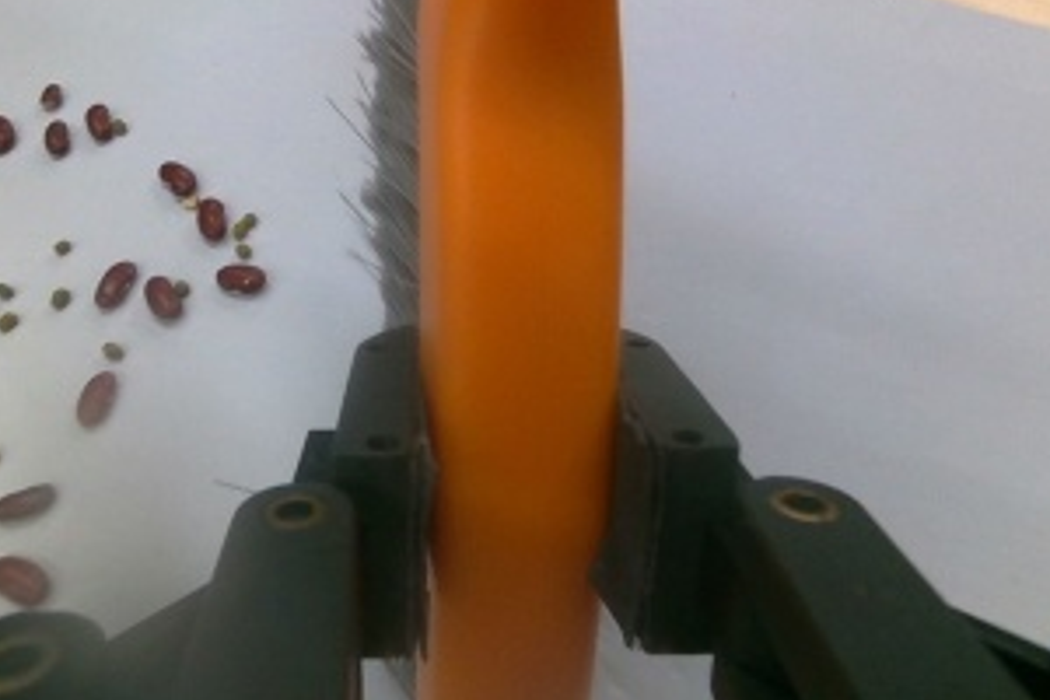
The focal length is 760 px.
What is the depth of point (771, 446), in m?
0.185
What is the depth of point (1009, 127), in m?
0.236
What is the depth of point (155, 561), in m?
0.178
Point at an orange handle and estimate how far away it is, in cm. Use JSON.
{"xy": [519, 8], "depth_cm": 8.0}
